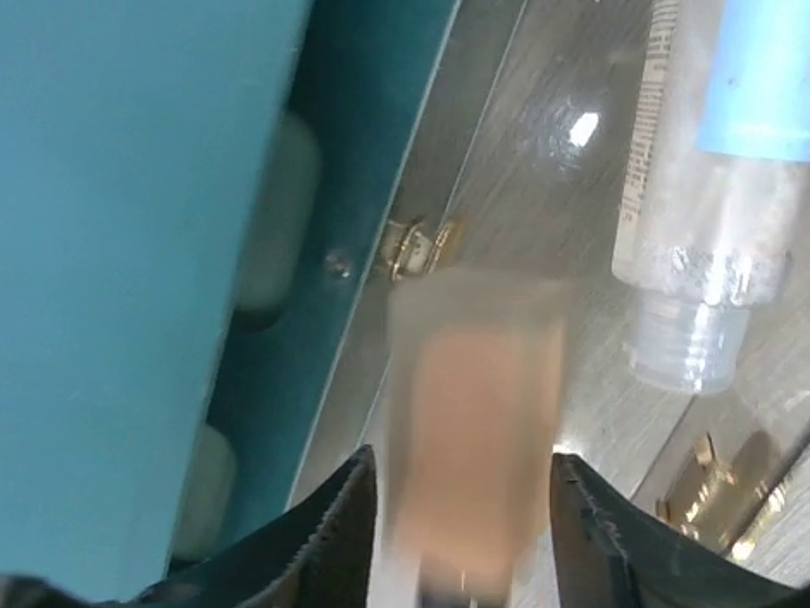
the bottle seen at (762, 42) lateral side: right
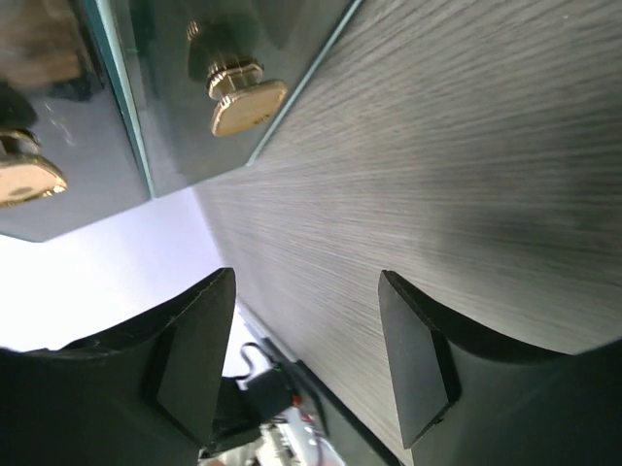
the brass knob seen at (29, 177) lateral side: left
